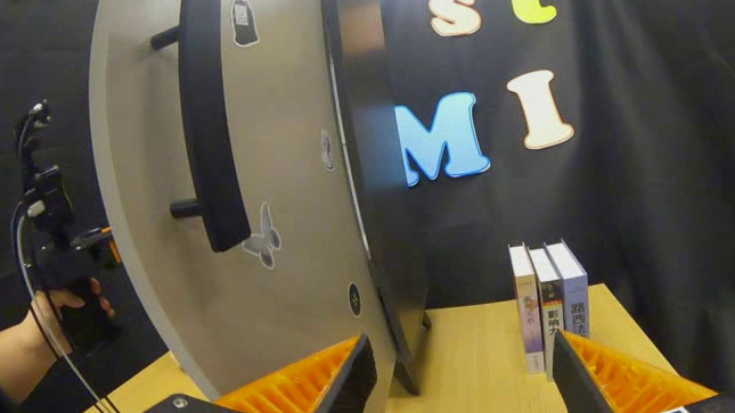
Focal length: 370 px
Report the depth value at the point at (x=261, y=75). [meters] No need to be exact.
0.28
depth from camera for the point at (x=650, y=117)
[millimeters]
757
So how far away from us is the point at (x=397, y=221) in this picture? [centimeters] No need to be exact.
62
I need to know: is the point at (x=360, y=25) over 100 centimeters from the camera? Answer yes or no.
no
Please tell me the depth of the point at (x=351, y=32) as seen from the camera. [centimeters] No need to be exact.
49
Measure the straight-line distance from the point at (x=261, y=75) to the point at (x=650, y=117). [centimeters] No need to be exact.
100
